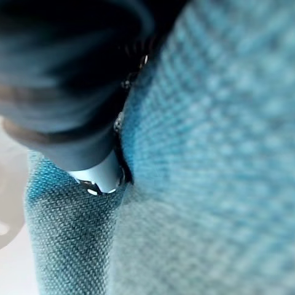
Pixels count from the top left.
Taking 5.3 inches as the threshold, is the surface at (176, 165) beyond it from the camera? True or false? false
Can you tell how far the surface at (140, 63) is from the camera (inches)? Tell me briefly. The distance between the lens and the surface at (140, 63) is 2.9 inches.
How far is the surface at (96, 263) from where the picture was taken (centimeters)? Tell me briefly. The distance from the camera to the surface at (96, 263) is 10.0 centimeters.
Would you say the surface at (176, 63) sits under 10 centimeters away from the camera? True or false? true
